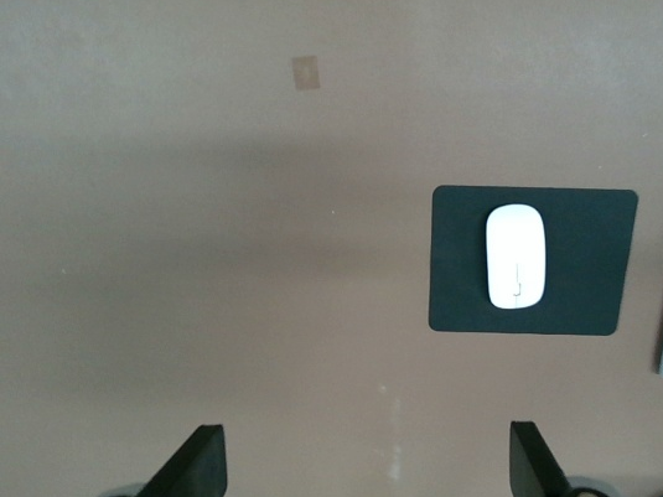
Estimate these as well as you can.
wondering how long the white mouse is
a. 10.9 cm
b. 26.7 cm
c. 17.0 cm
a
